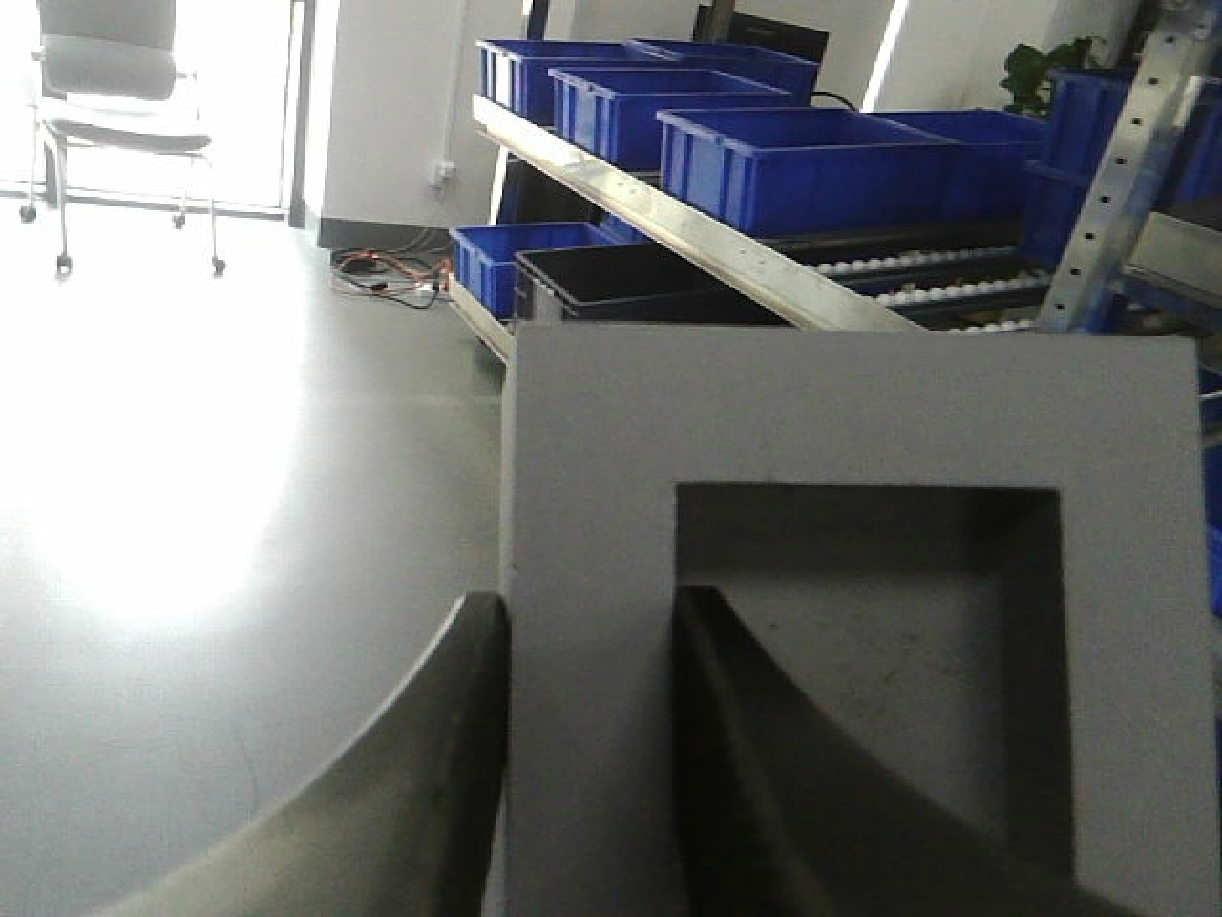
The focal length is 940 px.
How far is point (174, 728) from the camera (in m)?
1.397
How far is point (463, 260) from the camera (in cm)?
278.8
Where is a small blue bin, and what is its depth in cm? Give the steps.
Position in the image: (774, 172)
Opposite edges: (663, 172), (946, 172)
Apparent size = 946 - 663 = 283 px
True size: about 53.0 cm
Distance = focal length * true size / apparent size = 940 * 53.0 / 283 = 176.0 cm
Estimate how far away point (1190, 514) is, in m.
0.116
